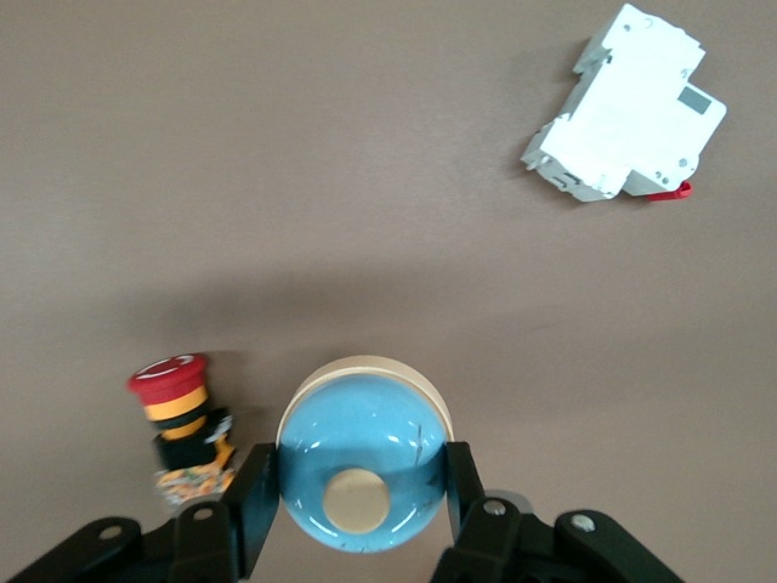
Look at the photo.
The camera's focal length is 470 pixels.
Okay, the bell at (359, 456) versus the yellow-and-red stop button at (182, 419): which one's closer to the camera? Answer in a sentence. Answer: Measured from the camera, the closer of the bell at (359, 456) and the yellow-and-red stop button at (182, 419) is the bell.
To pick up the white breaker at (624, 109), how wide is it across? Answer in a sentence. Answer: The width across the white breaker at (624, 109) works out to 6.6 cm.
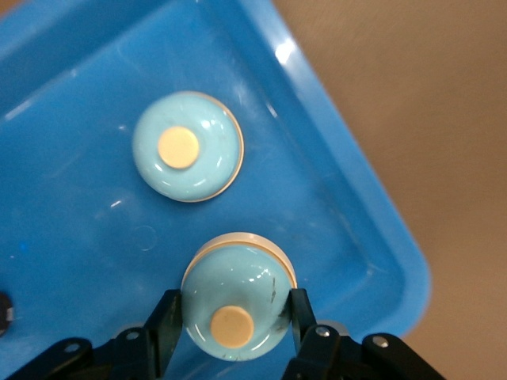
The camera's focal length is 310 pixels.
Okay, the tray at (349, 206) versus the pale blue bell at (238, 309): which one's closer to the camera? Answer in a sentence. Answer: Measured from the camera, the closer of the tray at (349, 206) and the pale blue bell at (238, 309) is the pale blue bell.
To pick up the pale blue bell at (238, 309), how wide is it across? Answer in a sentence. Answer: The width across the pale blue bell at (238, 309) works out to 5.3 cm.
